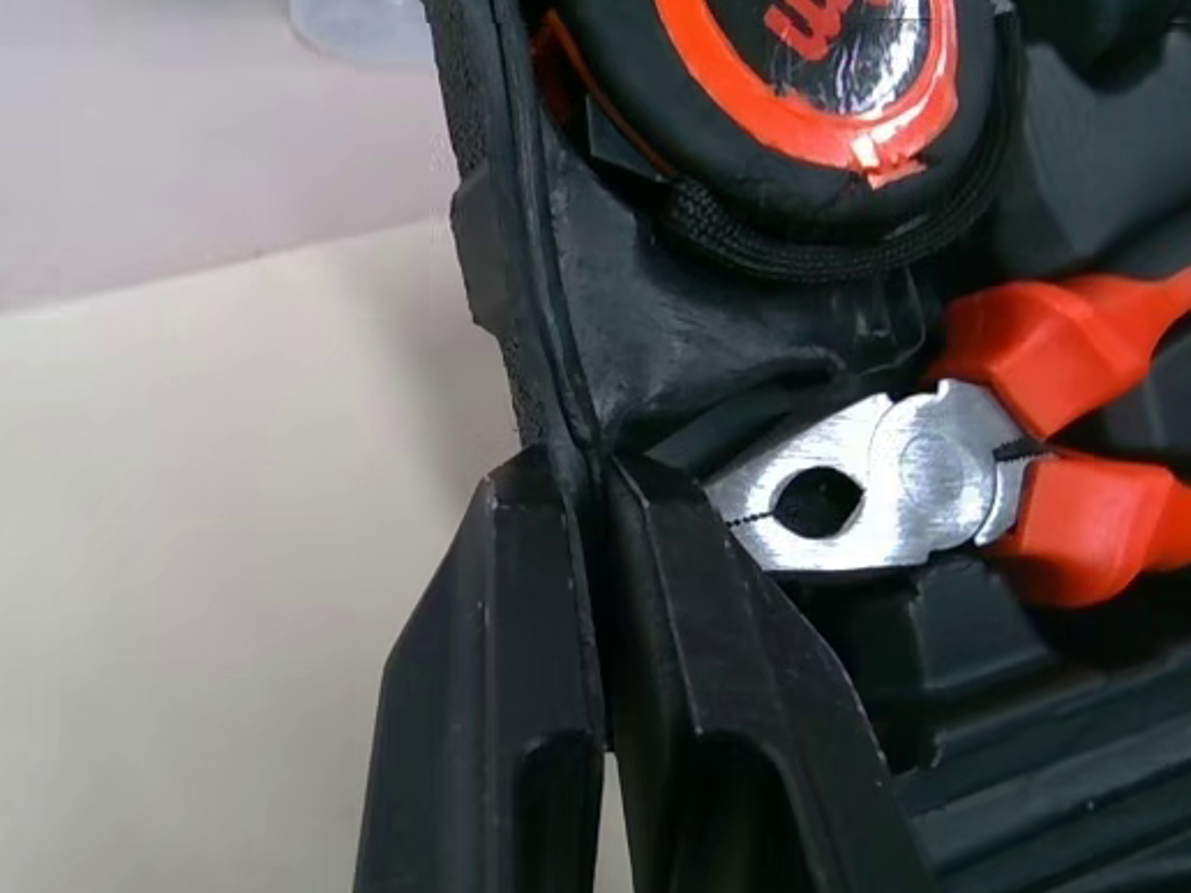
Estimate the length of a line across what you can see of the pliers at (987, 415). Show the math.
Physical size ≈ 4.3 cm
Endpoints: (955, 302), (1041, 606)
Apparent size = √((1041 - 955)² + (606 - 302)²) = 316 px
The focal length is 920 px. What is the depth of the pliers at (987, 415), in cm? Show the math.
Depth = focal length × physical size / apparent size = 920 × 4.3 / 316 = 12.5 cm
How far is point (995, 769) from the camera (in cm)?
10.9
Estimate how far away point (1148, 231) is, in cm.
12.8
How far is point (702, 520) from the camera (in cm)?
8.1
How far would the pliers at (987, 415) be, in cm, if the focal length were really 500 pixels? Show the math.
Depth = focal length × physical size / apparent size = 500 × 4.3 / 316 = 6.8 cm
